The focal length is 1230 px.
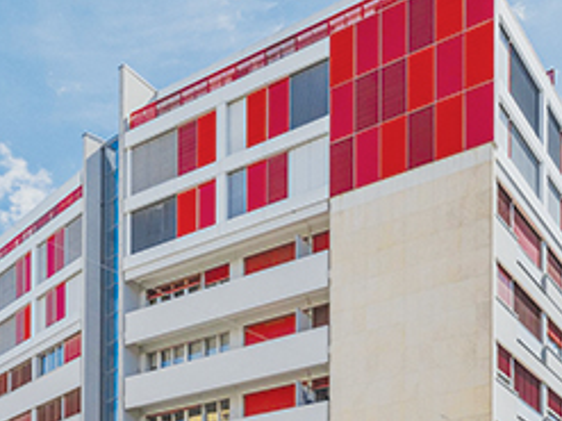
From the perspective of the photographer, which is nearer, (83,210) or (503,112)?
(503,112)

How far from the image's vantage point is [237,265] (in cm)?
4608

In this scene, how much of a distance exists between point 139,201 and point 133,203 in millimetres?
434

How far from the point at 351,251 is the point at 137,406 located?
1155 centimetres

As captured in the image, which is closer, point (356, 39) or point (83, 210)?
point (356, 39)

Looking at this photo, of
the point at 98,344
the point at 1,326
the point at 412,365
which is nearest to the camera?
the point at 412,365

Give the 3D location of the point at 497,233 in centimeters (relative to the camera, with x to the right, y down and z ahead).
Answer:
(697, 76, 4021)

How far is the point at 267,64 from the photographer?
4667cm

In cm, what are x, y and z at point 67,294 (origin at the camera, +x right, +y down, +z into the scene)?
(-942, 370, 5351)

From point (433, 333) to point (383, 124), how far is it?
737 centimetres

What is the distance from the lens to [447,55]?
41.1m

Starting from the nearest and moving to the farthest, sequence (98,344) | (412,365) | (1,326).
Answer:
(412,365) < (98,344) < (1,326)

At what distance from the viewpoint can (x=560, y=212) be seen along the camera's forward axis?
50949 mm

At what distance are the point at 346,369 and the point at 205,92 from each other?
43.5 ft

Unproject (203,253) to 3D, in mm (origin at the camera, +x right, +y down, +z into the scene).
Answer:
(-2906, 1624, 45962)

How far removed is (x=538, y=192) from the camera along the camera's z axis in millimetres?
46585

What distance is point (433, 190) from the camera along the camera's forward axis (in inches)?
1609

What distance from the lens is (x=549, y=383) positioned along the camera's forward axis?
46.5 m

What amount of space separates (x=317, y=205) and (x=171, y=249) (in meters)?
6.96

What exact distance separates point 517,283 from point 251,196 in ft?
32.9

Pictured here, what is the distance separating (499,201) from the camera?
136 ft

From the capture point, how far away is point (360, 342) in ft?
135

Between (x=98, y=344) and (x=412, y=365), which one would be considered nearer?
(x=412, y=365)
